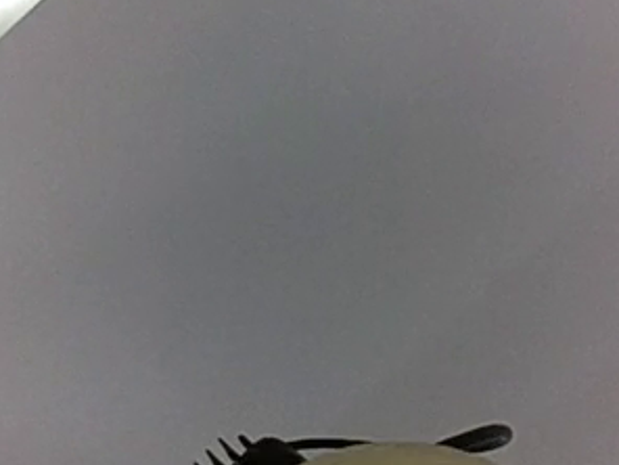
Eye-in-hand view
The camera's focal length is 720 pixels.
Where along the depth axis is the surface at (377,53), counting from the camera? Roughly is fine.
62cm

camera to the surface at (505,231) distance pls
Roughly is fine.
61cm

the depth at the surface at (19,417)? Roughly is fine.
64cm

